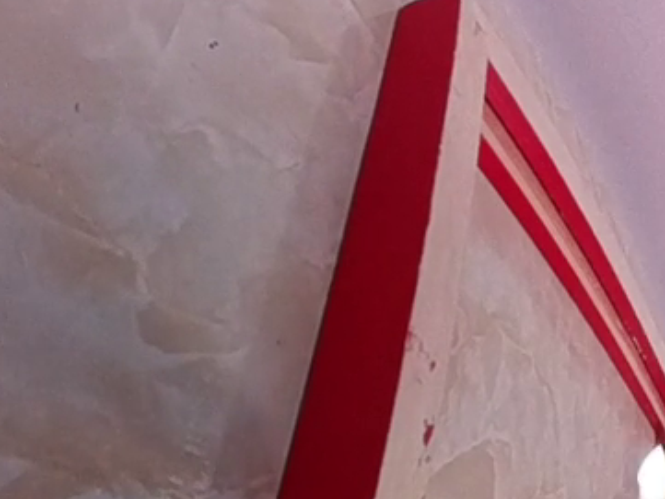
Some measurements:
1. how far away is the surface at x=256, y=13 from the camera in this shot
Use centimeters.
It's 12.4 cm away.
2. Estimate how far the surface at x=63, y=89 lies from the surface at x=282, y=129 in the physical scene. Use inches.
1.8 in or so.
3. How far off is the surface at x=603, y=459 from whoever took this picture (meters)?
I'd say 0.258 m.
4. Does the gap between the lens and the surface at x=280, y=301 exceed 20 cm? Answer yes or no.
No.
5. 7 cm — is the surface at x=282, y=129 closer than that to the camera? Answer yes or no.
No.
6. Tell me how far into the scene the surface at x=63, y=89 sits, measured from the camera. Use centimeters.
It's about 8.8 cm away.
